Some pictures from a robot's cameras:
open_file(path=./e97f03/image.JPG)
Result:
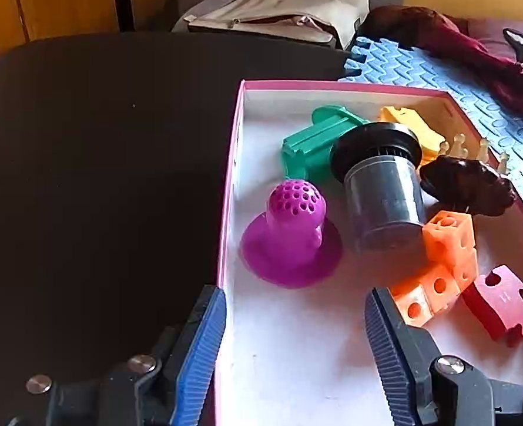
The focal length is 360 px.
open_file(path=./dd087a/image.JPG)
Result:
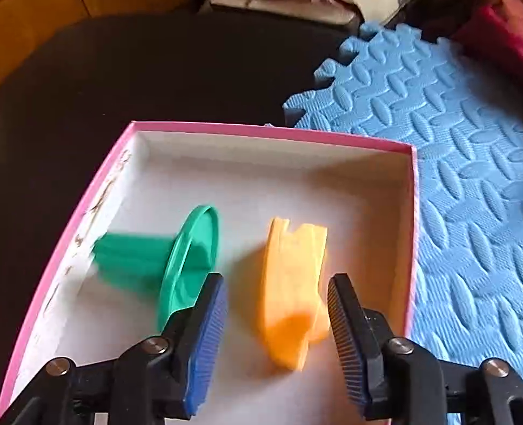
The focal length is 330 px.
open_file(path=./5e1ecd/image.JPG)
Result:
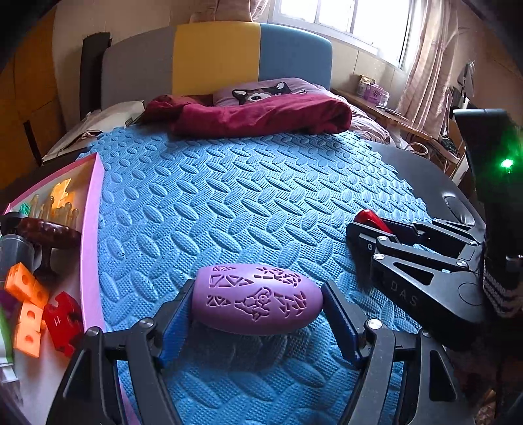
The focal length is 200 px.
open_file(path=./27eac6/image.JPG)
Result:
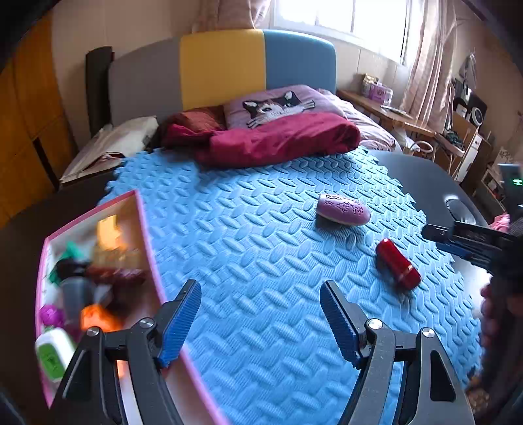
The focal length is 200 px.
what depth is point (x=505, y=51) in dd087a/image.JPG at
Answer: 204 mm
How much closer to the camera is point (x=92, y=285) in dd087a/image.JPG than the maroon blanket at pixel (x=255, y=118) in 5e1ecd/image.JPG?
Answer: 84 mm
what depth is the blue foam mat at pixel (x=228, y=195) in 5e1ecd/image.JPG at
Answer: 186 mm
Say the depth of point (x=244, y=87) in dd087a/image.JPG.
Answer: 287 mm
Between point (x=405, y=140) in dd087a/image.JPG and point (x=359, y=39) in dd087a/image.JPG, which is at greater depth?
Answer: point (x=359, y=39) in dd087a/image.JPG
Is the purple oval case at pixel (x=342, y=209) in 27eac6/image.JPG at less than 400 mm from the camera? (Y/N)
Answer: Y
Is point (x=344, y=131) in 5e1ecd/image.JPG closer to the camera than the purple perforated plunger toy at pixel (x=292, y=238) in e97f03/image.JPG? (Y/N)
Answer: N
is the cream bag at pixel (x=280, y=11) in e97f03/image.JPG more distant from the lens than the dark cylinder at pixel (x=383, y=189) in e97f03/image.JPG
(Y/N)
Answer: Y
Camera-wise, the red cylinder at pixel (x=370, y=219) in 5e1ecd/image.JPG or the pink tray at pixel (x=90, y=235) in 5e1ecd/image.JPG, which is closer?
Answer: the pink tray
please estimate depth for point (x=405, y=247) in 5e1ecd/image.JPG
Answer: 102 mm
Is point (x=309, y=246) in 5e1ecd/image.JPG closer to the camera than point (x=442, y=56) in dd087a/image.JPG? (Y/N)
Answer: Y
